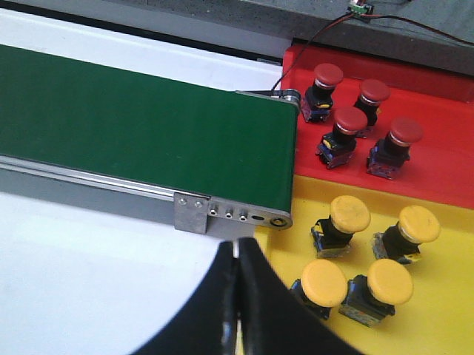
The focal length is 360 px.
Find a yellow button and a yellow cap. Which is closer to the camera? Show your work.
Yellow button: at (349, 212), depth ≈ 33.9 cm
Yellow cap: at (323, 279), depth ≈ 29.9 cm
Compare the depths: 29.9 < 33.9
Closer to the camera: yellow cap
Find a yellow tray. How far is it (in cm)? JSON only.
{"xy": [433, 325], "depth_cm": 36.2}
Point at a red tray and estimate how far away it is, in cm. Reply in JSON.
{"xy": [435, 97], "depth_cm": 57.9}
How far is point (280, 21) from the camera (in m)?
0.523
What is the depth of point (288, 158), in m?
0.379
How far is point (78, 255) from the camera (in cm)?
36.4
